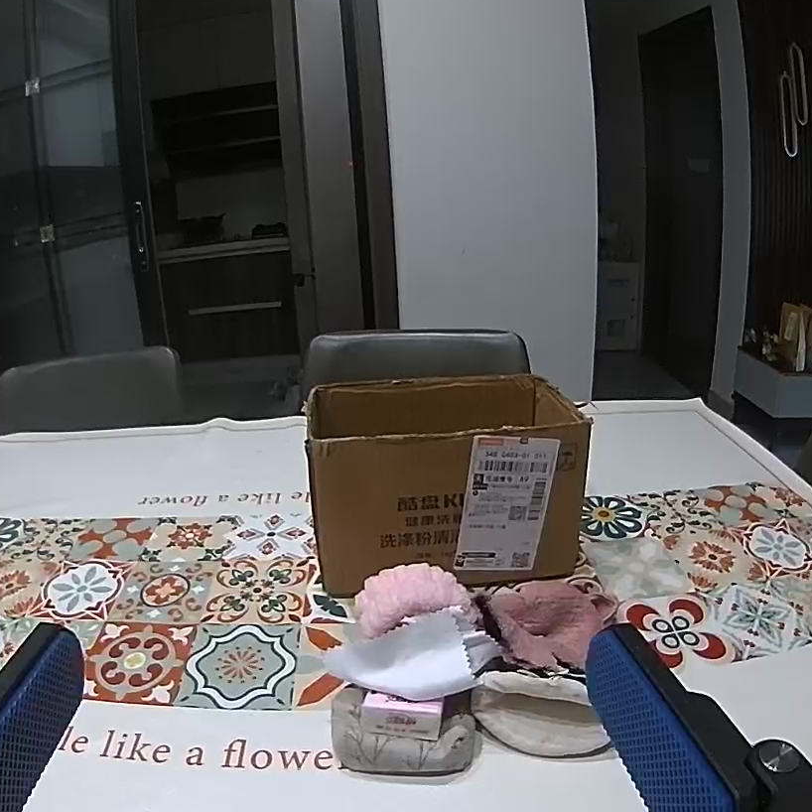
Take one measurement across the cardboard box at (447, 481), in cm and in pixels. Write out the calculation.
Actual span ≈ 22.7 cm
Edges: (311, 492), (585, 470)
Apparent span = sqrt((585 - 311)^2 + (492 - 470)^2) = 275 px
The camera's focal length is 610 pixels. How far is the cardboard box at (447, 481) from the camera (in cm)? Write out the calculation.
Distance = focal length * actual span / apparent span = 610 * 22.7 / 275 = 50.4 cm
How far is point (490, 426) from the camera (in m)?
0.609
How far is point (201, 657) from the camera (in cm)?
47.0
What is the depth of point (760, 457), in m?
0.693
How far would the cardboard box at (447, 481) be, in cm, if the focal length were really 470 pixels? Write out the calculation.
Distance = focal length * actual span / apparent span = 470 * 22.7 / 275 = 38.8 cm
